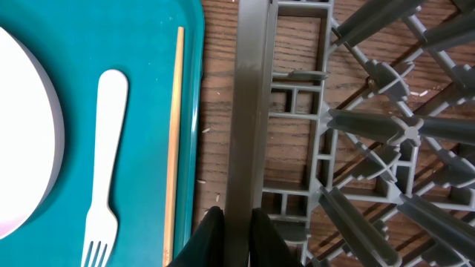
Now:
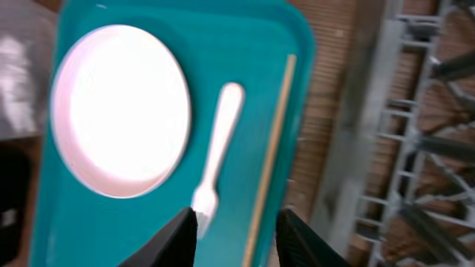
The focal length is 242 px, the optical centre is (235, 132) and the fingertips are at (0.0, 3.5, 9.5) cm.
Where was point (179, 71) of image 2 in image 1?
[33, 61]
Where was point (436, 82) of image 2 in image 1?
[340, 47]
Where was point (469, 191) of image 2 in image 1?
[387, 168]
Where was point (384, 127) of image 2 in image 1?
[293, 105]
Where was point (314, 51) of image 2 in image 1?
[204, 19]
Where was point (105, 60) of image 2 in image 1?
out of view
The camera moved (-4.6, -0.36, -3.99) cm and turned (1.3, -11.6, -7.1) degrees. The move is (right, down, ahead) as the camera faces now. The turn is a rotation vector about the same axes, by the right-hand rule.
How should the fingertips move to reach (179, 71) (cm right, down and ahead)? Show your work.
In image 1: (33, 61)
Lens distortion: small
Corrected for the turn = (33, 61) rotated by (-1.3, 11.6, 7.1) degrees = (114, 57)
Parallax in x = 114 − 179 = -65 px
Pixels from centre = 114 − 235 = -121 px
Depth = (focal length × move right − pixels from centre × move ahead) ÷ parallax = (242 × (-4.6) − (-121) × (-3.99)) ÷ (-65) = (-1113.2 − 482.79) ÷ (-65) = -1595.99 ÷ (-65) = 24.6 cm
Right of the camera = (x − centre x) × depth ÷ focal length = (179 − 235) × 24.6 ÷ 242 = -5.7 cm
Down from the camera = (y − centre y) × depth ÷ focal length = (71 − 132) × 24.6 ÷ 242 = -6.2 cm
Offset = (right, down, depth) − fingertips = (-5.7, -6.2, 24.6) − (0.0, 3.5, 9.5) = (-5.7, -9.7, 15.1) cm
Between the fingers? no
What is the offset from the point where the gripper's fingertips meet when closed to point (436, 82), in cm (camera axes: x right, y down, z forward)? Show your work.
In image 1: (340, 47)
Lens distortion: small
Corrected for the turn = (340, 47) rotated by (-1.3, 11.6, 7.1) degrees = (415, 61)
Parallax in x = 415 − 436 = -21 px
Pixels from centre = 415 − 235 = 180 px
Depth = (focal length × move right − pixels from centre × move ahead) ÷ parallax = (242 × (-4.6) − 180 × (-3.99)) ÷ (-21) = (-1113.2 − (-718.2)) ÷ (-21) = -395 ÷ (-21) = 18.8 cm
Right of the camera ≈ 15.8 cm
Down from the camera ≈ -3.9 cm
Offset = (right, down, depth) − fingertips = (15.8, -3.9, 18.8) − (0.0, 3.5, 9.5) = (15.8, -7.4, 9.3) cm
Between the fingers? no
